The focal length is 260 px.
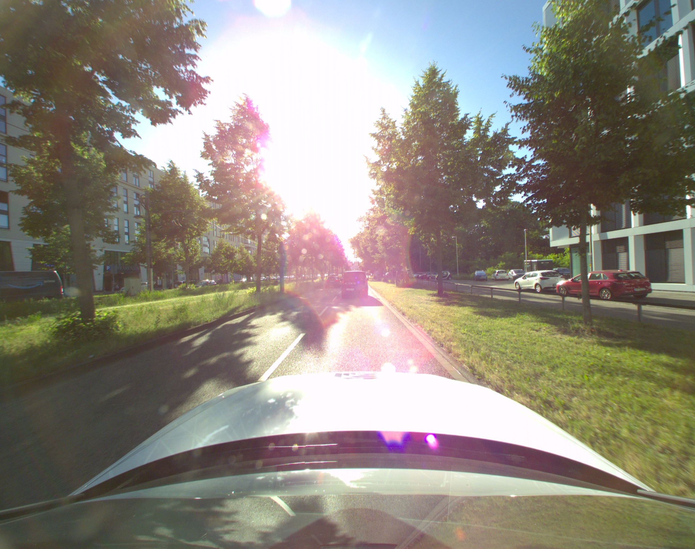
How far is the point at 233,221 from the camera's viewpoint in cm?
1418

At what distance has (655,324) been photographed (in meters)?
7.12

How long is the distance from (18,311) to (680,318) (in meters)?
26.4

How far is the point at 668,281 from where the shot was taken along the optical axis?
14739 millimetres

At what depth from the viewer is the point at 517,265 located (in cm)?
4666

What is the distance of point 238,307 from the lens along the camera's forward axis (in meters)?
10.8

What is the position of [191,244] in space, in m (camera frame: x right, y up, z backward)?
(-17.48, 3.04, -28.17)

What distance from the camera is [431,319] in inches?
311

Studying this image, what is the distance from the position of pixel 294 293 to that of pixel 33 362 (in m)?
15.5

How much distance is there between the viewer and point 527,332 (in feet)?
19.6

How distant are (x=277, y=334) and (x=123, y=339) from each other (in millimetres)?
3174

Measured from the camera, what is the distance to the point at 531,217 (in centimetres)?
668

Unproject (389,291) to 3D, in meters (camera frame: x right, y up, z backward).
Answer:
(3.08, -1.50, -21.27)

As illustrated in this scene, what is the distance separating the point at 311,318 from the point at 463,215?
9.46 m

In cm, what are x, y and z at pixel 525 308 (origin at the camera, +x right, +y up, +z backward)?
(634, -130, -952)

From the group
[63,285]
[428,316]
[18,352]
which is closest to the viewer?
[18,352]

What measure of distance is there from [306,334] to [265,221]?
12.5 m

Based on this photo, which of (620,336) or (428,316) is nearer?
(620,336)

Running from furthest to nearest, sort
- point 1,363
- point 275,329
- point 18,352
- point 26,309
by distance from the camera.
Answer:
point 26,309
point 275,329
point 18,352
point 1,363

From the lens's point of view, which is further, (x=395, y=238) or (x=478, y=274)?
(x=478, y=274)

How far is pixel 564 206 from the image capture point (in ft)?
17.4

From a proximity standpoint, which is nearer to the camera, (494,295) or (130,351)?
(130,351)

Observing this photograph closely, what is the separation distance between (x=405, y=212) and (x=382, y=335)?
24.7 feet
